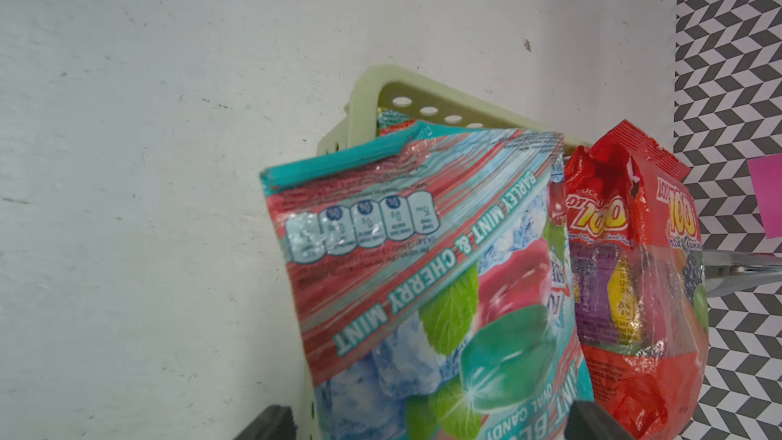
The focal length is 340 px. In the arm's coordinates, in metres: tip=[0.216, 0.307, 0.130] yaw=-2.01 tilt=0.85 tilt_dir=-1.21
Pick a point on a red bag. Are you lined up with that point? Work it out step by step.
Red bag: pixel (639, 270)
Where the gripper would land if lowered straight down: (410, 413)
Error right in the picture ≈ 0.136 m
Error up in the picture ≈ 0.035 m
Picture right, in the arm's axes = (cos(yaw), sin(yaw)) = (cos(-2.01), sin(-2.01)) = (-0.425, -0.905)
Picture up, in the arm's axes = (-sin(yaw), cos(yaw)) = (0.905, -0.425)
Move = error right × picture right + error up × picture up = 0.136 × (-0.425, -0.905) + 0.035 × (0.905, -0.425) = (-0.026, -0.138) m
New position = tip + move = (0.216, 0.307) + (-0.026, -0.138) = (0.190, 0.169) m
Distance to move = √((-0.026)² + (-0.138)²) = 0.140 m
Lined up (within 0.02 m)? 0.140 ≥ 0.02, so no
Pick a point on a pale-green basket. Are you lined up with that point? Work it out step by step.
Pale-green basket: pixel (373, 88)
Where the gripper would land if lowered straight down: (410, 413)
Error right in the picture ≈ 0.002 m
Error up in the picture ≈ 0.099 m
Picture right, in the arm's axes = (cos(yaw), sin(yaw)) = (cos(-2.01), sin(-2.01)) = (-0.425, -0.905)
Picture up, in the arm's axes = (-sin(yaw), cos(yaw)) = (0.905, -0.425)
Move = error right × picture right + error up × picture up = 0.002 × (-0.425, -0.905) + 0.099 × (0.905, -0.425) = (0.089, -0.044) m
New position = tip + move = (0.216, 0.307) + (0.089, -0.044) = (0.305, 0.263) m
Distance to move = √(0.089² + (-0.044)²) = 0.099 m
Lined up (within 0.02 m)? 0.099 ≥ 0.02, so no
